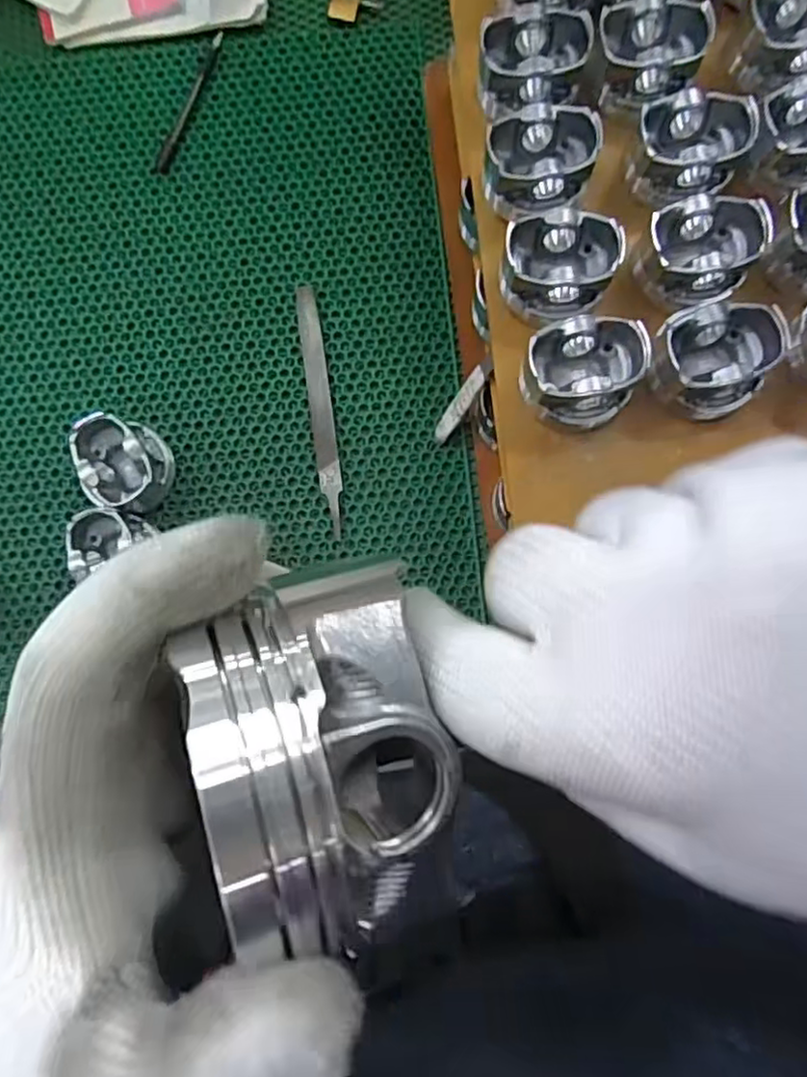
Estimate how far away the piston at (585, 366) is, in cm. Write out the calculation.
Edges: (520, 370), (648, 370)
True size across the view ≈ 9.2 cm
Size in the image = 648 − 520 = 128 px
Focal length ≈ 670 px
Distance = focal length × true size / size in the image = 670 × 9.2 / 128 = 48.2 cm
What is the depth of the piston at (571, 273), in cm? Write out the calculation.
Edges: (500, 262), (622, 262)
True size across the view ≈ 9.0 cm
Size in the image = 622 − 500 = 122 px
Distance = focal length × true size / size in the image = 670 × 9.0 / 122 = 49.4 cm
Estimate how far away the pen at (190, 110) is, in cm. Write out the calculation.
Edges: (223, 33), (158, 174)
True size across the view ≈ 15.3 cm
Size in the image = √((223 − 158)² + (174 − 33)²) = 155 px
Distance = focal length × true size / size in the image = 670 × 15.3 / 155 = 66.1 cm
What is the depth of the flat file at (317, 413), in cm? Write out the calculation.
Edges: (304, 285), (337, 540)
True size across the view ≈ 23.7 cm
Size in the image = √((337 − 304)² + (540 − 285)²) = 257 px
Distance = focal length × true size / size in the image = 670 × 23.7 / 257 = 61.8 cm
